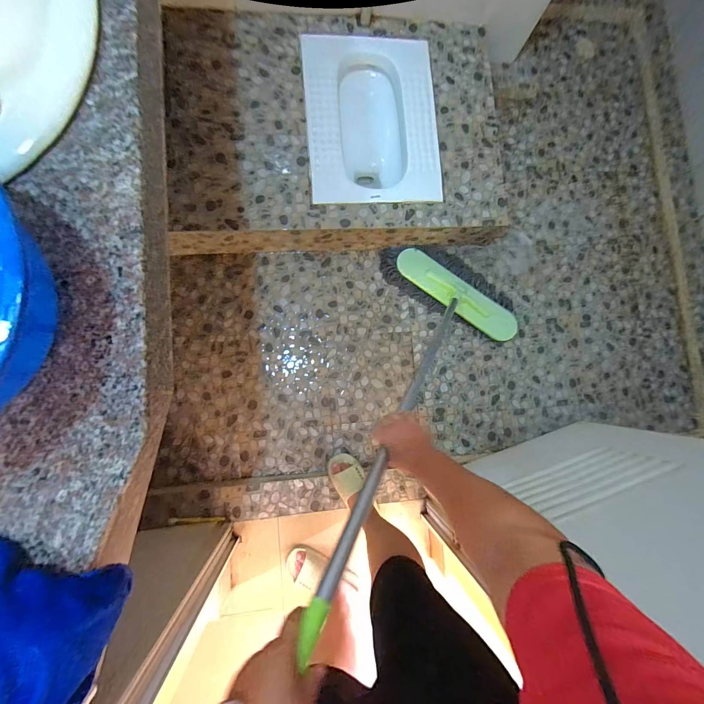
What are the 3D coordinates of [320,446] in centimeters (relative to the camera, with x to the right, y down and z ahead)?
(-10.0, 30.3, 108.0)

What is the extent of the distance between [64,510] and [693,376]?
71.82 inches

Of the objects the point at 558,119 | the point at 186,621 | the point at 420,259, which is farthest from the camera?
the point at 558,119

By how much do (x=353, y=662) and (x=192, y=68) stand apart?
1528 millimetres

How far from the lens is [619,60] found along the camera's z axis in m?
1.308

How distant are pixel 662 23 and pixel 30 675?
7.750 ft

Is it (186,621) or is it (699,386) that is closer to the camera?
(186,621)

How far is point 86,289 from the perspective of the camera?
14.61 inches

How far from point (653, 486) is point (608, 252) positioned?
95.1 cm

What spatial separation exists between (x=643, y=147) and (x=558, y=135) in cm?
33.3

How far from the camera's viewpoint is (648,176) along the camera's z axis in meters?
1.283

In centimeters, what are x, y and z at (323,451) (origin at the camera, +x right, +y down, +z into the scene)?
(-9.0, 31.9, 107.9)

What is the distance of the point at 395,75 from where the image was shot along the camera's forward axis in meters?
1.050

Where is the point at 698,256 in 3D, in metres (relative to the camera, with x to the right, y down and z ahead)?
(1.301, -0.360, 1.262)

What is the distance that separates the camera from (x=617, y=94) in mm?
1304

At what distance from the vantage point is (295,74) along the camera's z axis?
1.012 metres

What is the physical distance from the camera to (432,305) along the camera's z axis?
115.9cm

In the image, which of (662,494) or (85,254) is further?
(662,494)

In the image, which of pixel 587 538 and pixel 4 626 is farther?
pixel 587 538

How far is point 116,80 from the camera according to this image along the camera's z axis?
1.303 feet

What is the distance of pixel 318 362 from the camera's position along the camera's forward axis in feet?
3.685

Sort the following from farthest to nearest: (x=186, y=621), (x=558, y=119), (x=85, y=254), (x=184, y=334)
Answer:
(x=558, y=119), (x=184, y=334), (x=186, y=621), (x=85, y=254)

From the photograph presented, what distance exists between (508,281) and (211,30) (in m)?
1.200
